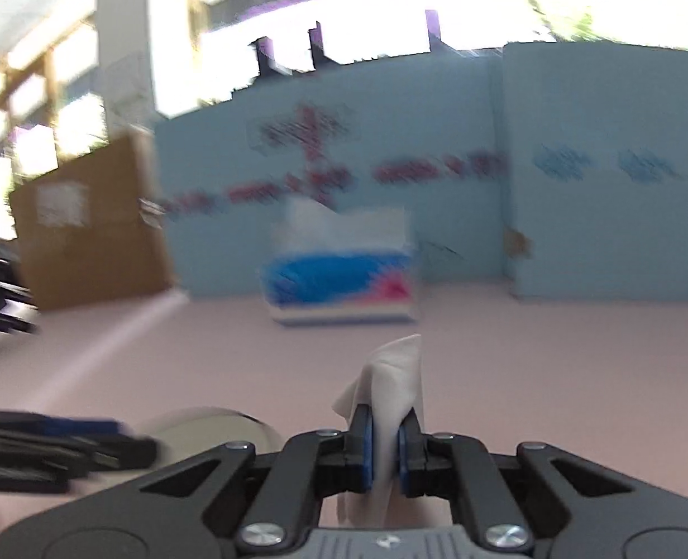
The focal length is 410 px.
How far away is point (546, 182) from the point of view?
1.210 ft

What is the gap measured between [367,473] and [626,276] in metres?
0.399

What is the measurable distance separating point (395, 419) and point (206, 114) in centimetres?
51.5

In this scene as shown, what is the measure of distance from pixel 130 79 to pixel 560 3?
3149mm

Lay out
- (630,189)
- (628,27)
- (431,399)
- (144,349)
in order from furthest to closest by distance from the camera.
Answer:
(628,27)
(144,349)
(630,189)
(431,399)

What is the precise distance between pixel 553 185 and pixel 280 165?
0.324 m

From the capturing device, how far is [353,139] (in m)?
0.476

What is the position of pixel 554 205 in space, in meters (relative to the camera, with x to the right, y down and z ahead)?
(0.209, -0.078, 0.374)

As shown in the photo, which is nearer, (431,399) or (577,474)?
(577,474)

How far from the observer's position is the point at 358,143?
1.561 feet

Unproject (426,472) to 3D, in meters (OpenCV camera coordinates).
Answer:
(0.019, 0.047, 0.091)

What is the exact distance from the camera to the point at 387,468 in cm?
10.8

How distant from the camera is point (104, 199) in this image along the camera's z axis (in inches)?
24.49

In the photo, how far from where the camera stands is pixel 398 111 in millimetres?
451

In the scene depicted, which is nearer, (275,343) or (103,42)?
(275,343)

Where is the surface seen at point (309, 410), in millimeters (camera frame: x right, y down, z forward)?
(-28, 100, 309)

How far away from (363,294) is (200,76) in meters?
2.342

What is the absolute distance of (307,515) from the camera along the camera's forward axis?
0.212 feet

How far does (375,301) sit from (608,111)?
0.308 metres

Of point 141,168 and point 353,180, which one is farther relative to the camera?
point 141,168

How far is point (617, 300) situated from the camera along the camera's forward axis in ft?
1.231

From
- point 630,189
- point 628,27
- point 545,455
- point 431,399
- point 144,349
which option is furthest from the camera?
point 628,27

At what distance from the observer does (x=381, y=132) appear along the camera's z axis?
465mm
